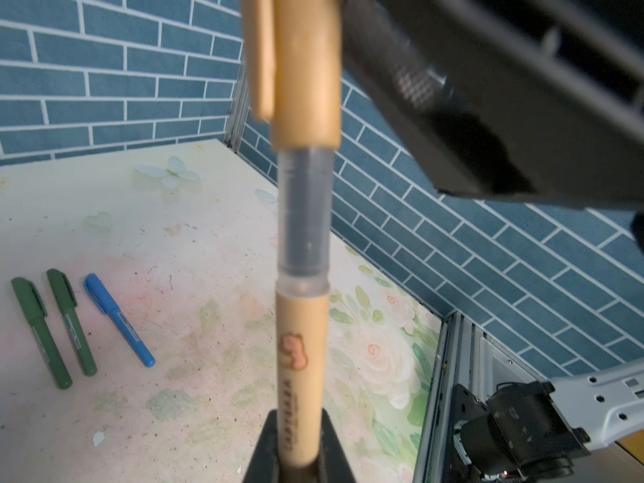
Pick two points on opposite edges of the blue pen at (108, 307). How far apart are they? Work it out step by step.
Real span ≈ 13.7 cm
Edges: (86, 276), (150, 366)
Span in the image = √((150 − 86)² + (366 − 276)²) = 110 px
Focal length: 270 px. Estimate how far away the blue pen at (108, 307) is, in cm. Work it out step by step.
Depth = focal length × real span ÷ span in the image = 270 × 13.7 ÷ 110 = 33.6 cm
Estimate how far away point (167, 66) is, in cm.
51.5
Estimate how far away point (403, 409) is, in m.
0.413
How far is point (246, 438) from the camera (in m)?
0.304
